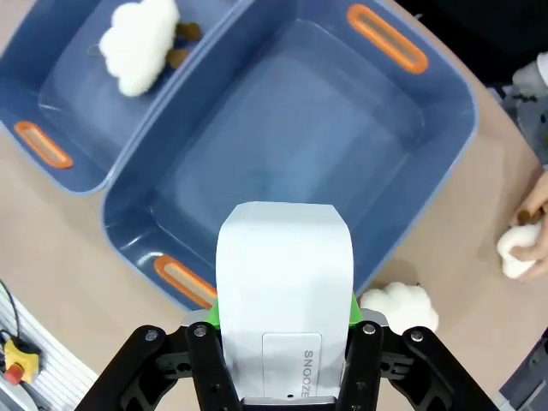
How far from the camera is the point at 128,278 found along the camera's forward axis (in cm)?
31.6

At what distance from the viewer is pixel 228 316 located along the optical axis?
4.02 inches

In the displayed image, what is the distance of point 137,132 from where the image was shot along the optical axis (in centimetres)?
20.2

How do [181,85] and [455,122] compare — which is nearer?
[181,85]

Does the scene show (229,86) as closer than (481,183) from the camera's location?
Yes

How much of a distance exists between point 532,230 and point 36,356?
0.876 m

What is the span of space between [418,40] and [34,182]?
1.425 ft

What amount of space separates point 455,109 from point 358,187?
0.395 ft

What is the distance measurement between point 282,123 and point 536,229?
318 millimetres

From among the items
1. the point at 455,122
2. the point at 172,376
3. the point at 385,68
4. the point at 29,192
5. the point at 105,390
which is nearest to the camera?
the point at 105,390

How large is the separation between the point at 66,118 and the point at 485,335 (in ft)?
1.958

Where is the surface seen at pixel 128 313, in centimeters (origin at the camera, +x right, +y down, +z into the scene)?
(-17.2, 12.0, 32.1)

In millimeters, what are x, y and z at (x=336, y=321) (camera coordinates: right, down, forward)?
(21, 38, 101)

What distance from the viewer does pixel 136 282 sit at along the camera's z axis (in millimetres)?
316

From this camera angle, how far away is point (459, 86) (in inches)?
8.34

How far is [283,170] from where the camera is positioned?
296 mm

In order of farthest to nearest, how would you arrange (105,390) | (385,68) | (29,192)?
1. (29,192)
2. (385,68)
3. (105,390)

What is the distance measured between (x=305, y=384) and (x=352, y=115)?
0.252 metres

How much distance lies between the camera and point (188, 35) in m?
0.273

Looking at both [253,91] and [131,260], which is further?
[253,91]

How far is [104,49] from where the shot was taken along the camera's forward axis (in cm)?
23.8

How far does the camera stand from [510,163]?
30.5 centimetres

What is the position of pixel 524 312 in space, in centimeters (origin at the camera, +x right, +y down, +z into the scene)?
(36.2, 14.7, 33.1)
